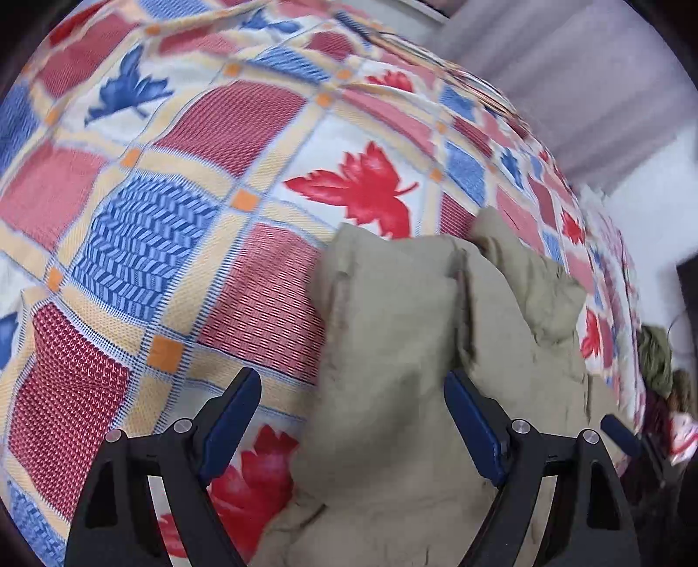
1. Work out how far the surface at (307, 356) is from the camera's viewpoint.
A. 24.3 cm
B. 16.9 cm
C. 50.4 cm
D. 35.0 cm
B
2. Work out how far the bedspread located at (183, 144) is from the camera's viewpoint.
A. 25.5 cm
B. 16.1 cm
B
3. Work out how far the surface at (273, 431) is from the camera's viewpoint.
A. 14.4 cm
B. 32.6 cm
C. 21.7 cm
A
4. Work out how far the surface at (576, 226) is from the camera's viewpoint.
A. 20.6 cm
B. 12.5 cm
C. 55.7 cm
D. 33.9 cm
C
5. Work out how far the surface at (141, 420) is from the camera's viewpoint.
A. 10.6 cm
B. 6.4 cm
A
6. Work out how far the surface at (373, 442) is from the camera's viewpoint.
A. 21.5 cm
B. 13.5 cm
B
